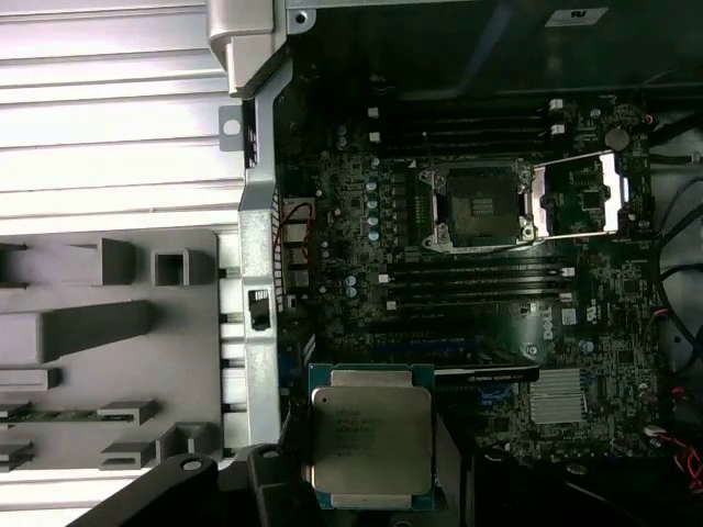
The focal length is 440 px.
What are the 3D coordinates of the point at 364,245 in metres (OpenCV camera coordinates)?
(0.012, -0.022, 0.366)

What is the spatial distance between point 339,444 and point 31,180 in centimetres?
39.2

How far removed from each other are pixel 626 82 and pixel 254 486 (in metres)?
0.41

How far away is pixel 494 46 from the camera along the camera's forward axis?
0.28 meters

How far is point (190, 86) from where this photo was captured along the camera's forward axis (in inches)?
15.05

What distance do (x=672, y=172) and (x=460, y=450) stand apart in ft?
1.27

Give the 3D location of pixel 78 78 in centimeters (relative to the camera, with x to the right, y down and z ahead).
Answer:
(-24.3, -17.3, 38.6)

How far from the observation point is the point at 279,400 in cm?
21.5

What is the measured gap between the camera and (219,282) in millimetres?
381

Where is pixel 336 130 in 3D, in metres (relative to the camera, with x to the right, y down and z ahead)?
(-0.011, -0.118, 0.362)

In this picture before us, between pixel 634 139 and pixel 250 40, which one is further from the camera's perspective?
pixel 634 139

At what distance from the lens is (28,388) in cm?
36.9

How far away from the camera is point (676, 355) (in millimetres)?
368

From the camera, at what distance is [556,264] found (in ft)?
1.18

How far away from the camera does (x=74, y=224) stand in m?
0.39

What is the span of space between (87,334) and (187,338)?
0.10m

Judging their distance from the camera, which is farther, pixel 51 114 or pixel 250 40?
pixel 51 114

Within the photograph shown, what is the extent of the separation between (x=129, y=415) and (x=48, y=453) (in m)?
0.09

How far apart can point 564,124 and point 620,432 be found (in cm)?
25.8

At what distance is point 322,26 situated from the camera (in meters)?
0.24

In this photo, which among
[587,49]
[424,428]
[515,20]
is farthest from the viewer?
[587,49]

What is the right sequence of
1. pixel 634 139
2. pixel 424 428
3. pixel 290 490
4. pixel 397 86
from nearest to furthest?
pixel 290 490 < pixel 424 428 < pixel 397 86 < pixel 634 139

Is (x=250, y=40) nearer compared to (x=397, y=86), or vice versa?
(x=250, y=40)
